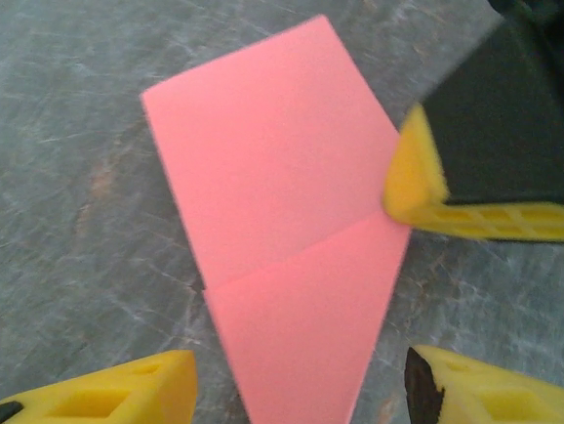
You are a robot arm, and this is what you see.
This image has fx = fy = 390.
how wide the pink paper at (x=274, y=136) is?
About 0.101 m
